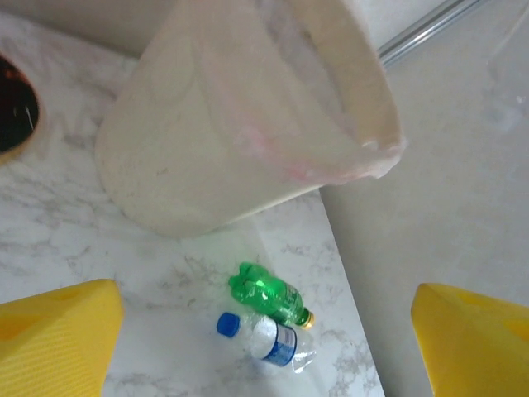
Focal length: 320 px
(1) How far must the end effector move forward until its tips are level with the blue-capped bottle seen at (265, 339)? I need it in centimetres. No need to be exact. Just the number.
Solution: 22
(2) wrist camera: gripper needs up or down to point at the blue-capped bottle seen at (265, 339)?
Solution: down
(3) How far to go forward till I'm level with the green bottle seen at (269, 290)? I need it in centimetres. No need to be exact. Just the number.
Solution: 27
